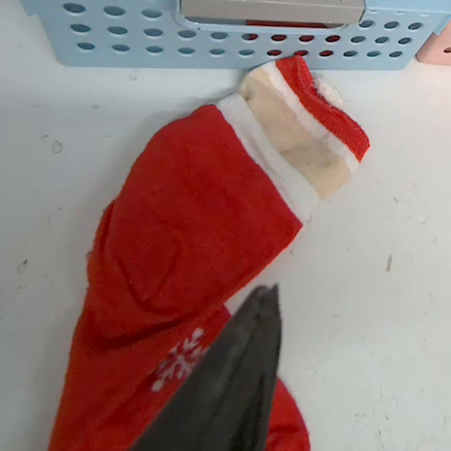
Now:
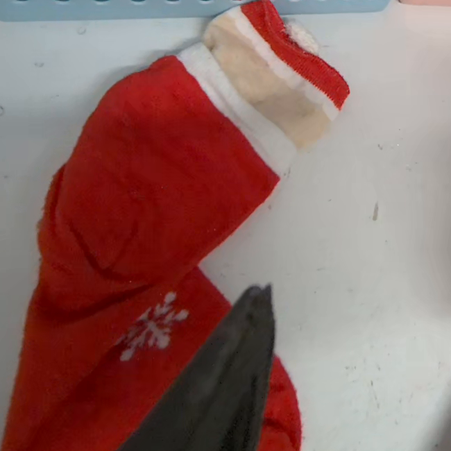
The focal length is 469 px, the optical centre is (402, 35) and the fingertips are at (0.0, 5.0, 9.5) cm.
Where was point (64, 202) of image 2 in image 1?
[113, 236]
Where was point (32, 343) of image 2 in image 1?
[76, 366]
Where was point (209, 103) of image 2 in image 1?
[242, 150]
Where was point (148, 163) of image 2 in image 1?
[186, 204]
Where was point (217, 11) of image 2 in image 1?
[254, 65]
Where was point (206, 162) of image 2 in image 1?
[238, 205]
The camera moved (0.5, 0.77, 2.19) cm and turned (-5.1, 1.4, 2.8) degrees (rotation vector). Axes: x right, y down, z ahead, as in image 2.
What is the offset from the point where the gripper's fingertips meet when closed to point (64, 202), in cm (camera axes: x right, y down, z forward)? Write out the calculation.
In image 1: (113, 236)
Lens distortion: small
With the camera's turn undone = (113, 236) rotated by (5.1, -1.4, -2.8) degrees = (116, 205)
Shift in x = 116 - 64 = 52 px
Pixels from centre = 116 - 402 = -286 px
Depth = (focal length * move right - pixels from centre * move ahead) / shift = (469 * 0.5 - (-286) * 2.19) / 52 = (234.5 - (-626.34)) / 52 = 860.84 / 52 = 16.6 cm
Right of the camera ≈ -12.0 cm
Down from the camera ≈ 5.5 cm
From the fingertips = (right, down, depth) - fingertips = (-12.0, 5.5, 16.6) - (0.0, 5.0, 9.5) = (-12.0, 0.5, 7.1) cm
Would closing now pinch that exact spot? no
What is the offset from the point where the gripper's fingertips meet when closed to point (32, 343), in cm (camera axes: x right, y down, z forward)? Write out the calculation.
In image 1: (76, 366)
Lens distortion: small
With the camera's turn undone = (76, 366) rotated by (5.1, -1.4, -2.8) degrees = (93, 327)
Shift in x = 93 - 32 = 61 px
Pixels from centre = 93 - 402 = -309 px
Depth = (focal length * move right - pixels from centre * move ahead) / shift = (469 * 0.5 - (-309) * 2.19) / 61 = (234.5 - (-676.71)) / 61 = 911.21 / 61 = 14.9 cm
Right of the camera ≈ -11.8 cm
Down from the camera ≈ 9.2 cm
From the fingertips = (right, down, depth) - fingertips = (-11.8, 9.2, 14.9) - (0.0, 5.0, 9.5) = (-11.8, 4.2, 5.4) cm
Would closing now pinch that exact spot? no
